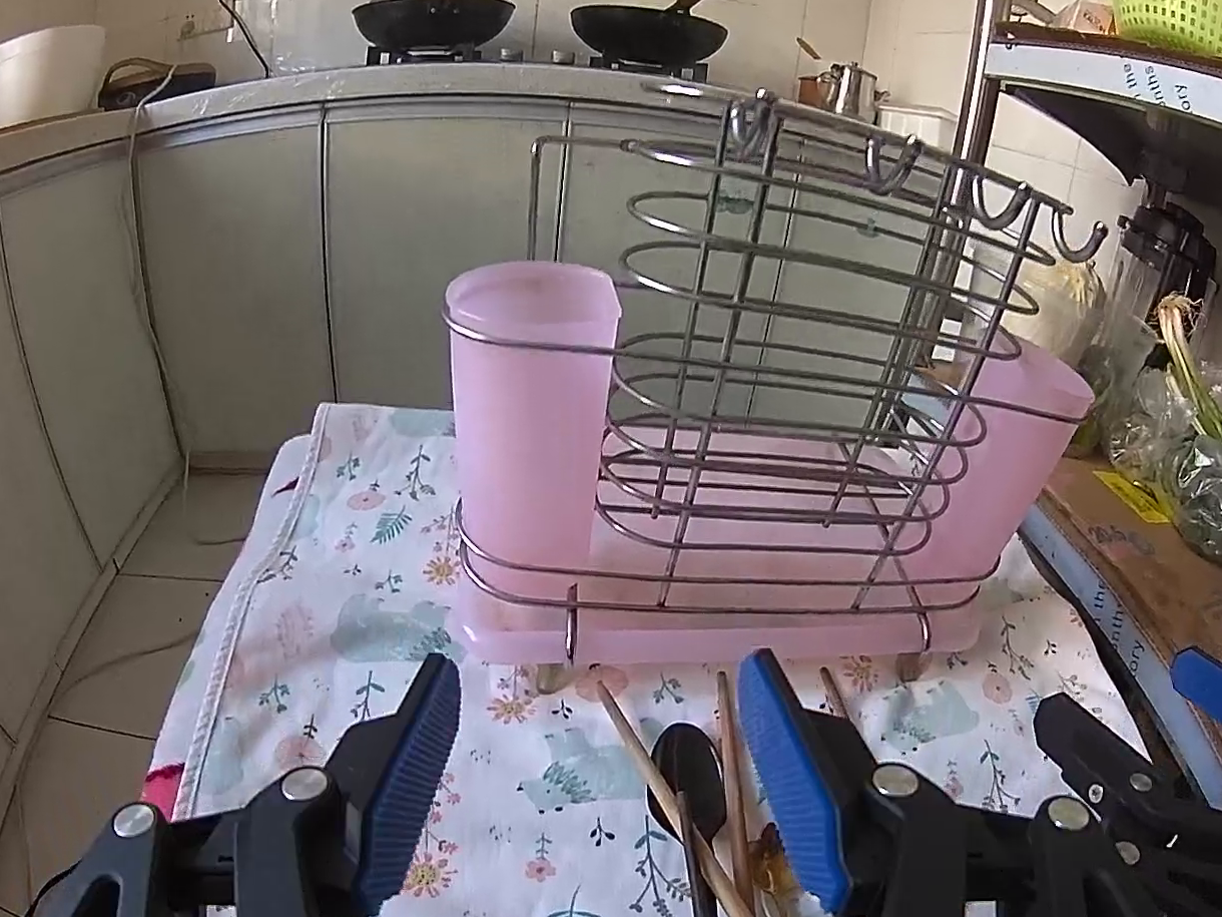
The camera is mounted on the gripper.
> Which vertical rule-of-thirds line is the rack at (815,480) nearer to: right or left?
Right.
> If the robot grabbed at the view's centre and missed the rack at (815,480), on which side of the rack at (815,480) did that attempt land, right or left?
Left.
